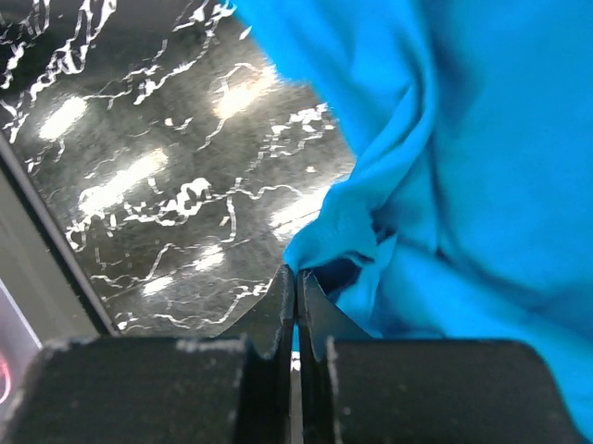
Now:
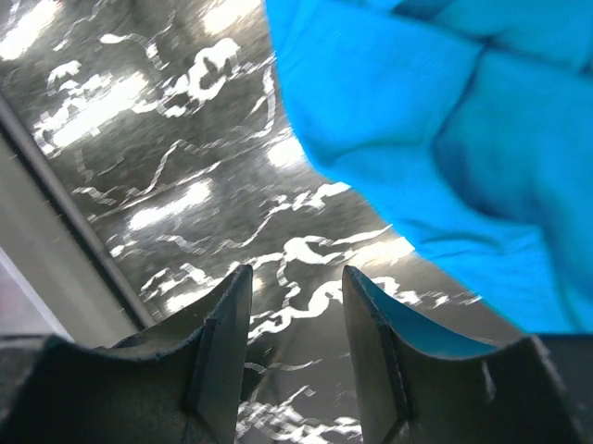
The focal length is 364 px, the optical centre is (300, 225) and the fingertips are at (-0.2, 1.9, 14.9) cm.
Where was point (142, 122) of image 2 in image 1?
[144, 229]
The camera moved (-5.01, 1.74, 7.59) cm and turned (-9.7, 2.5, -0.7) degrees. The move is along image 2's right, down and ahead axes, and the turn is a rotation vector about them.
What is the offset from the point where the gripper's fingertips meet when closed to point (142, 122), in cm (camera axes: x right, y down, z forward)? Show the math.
Same point in image 1: (144, 229)
Lens distortion: small
Corrected for the turn = (144, 229) rotated by (9.7, -2.5, 0.7) degrees = (123, 164)
Shift in y = 164 - 122 = 42 px
Pixels from centre = 164 - 225 = -61 px
Depth = (focal length * move down - pixels from centre * move ahead) / shift = (364 * 1.74 - (-61) * 7.59) / 42 = (633.36 - (-462.99)) / 42 = 1096.35 / 42 = 26.1 cm
Right of the camera ≈ -11.5 cm
Down from the camera ≈ -7.5 cm
Offset = (right, down, depth) - fingertips = (-11.5, -7.5, 26.1) - (-0.2, 1.9, 14.9) = (-11.3, -9.4, 11.2) cm
Between the fingers? no
